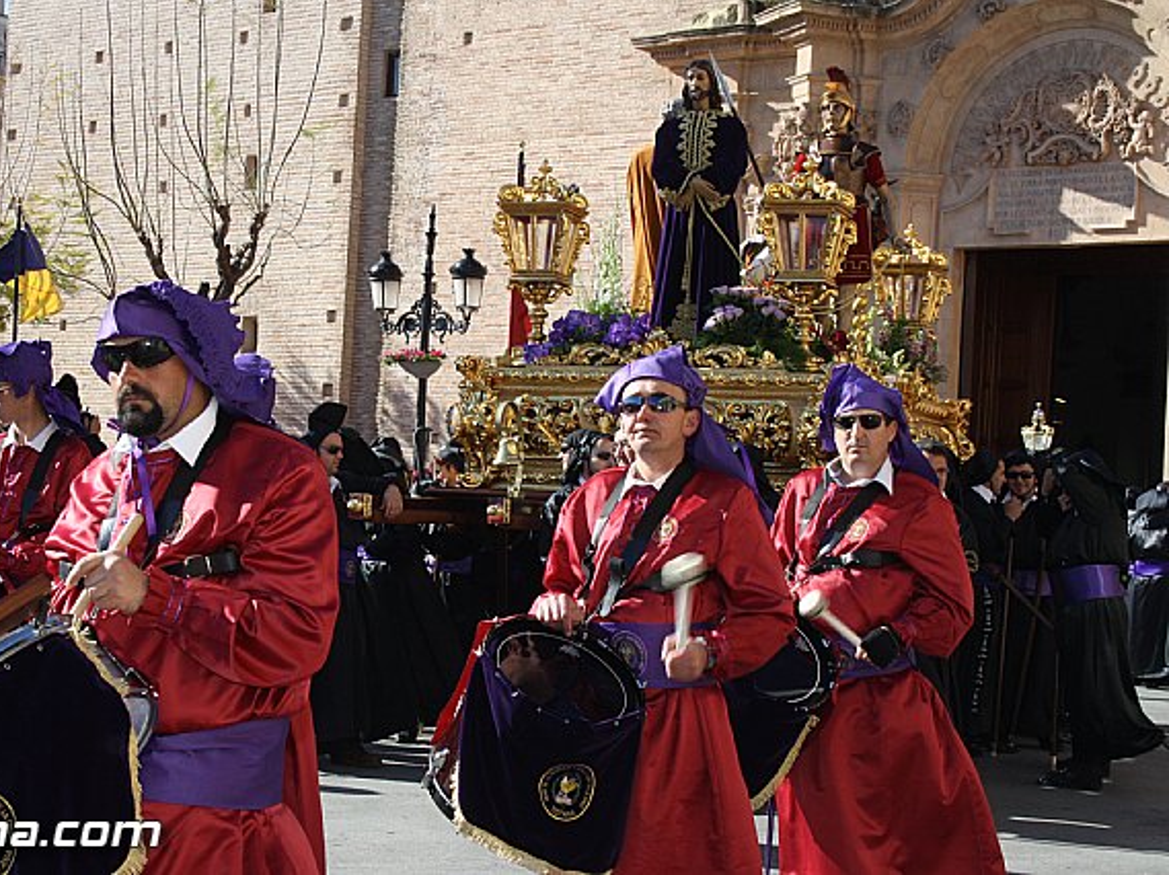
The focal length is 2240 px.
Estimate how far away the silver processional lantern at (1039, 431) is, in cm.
1731.2
